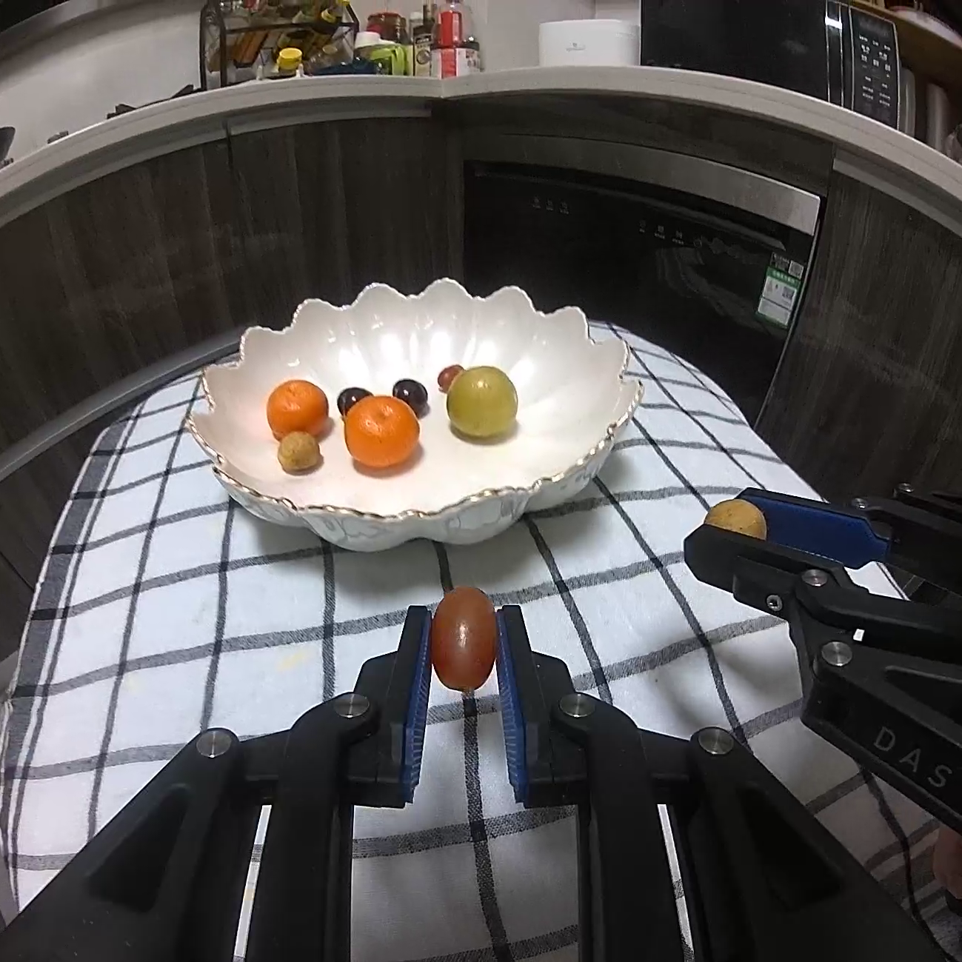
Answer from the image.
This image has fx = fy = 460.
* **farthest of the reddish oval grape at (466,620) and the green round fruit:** the green round fruit
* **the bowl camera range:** 28.9 centimetres
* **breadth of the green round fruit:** 4.7 centimetres
